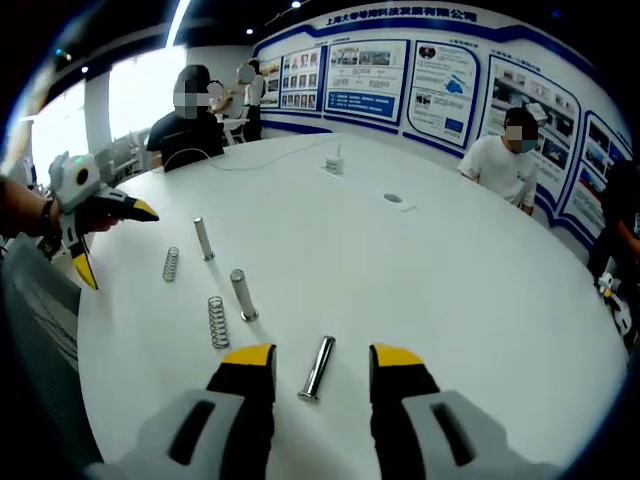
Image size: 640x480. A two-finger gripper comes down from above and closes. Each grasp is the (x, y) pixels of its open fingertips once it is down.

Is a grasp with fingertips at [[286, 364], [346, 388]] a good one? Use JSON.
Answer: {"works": true}

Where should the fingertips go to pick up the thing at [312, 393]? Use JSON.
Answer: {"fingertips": [[299, 361], [338, 373]]}

